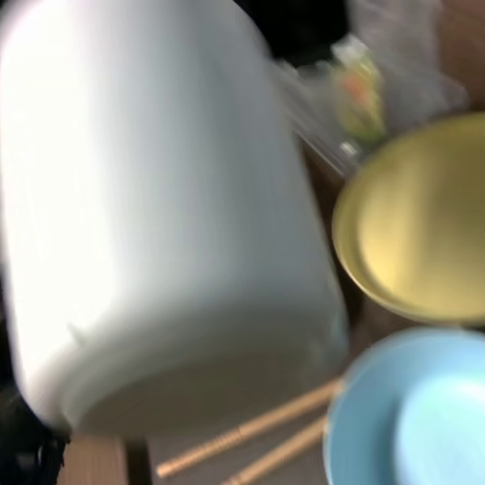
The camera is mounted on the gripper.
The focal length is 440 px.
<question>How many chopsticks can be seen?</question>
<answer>Two chopsticks</answer>
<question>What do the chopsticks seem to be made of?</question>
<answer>They seem to be made of wood or bamboo.</answer>
<question>Along the tool's up/down axis, how far is the cup near <150, 204> from the gripper's pointing line (mm)? Tell me briefly.</question>
<answer>46 millimeters up in the tool frame.</answer>
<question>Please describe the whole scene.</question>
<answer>A large, blurry white cup-like object fills much of the view, tilted close to the camera. To its right are a yellow dish and a light blue dish, with a pair of chopsticks below. Some clear plastic packaging with a yellow and red item lies near the top.</answer>
<question>How much lateral travel brings the tool tip in line with the cup near <150, 204> (mm)? Tell me briefly.</question>
<answer>Estimate: 22 millimeters left.</answer>
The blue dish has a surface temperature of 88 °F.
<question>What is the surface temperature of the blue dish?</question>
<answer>88 °F</answer>
